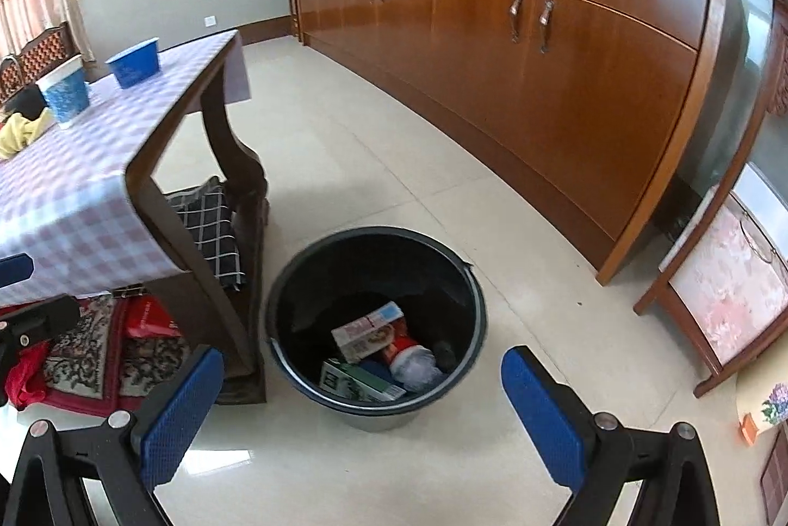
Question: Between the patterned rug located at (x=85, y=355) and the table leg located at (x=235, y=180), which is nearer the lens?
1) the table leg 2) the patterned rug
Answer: 2

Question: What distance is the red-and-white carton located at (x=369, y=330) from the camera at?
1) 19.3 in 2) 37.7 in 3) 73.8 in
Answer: 1

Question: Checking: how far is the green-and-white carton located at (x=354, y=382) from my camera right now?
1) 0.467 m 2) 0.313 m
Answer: 1

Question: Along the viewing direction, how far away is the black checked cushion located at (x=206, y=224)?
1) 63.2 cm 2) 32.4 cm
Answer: 1

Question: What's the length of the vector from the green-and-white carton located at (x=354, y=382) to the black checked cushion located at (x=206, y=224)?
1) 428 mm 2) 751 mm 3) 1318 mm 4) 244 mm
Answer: 1

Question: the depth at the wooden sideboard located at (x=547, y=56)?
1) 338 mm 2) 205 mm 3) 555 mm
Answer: 3

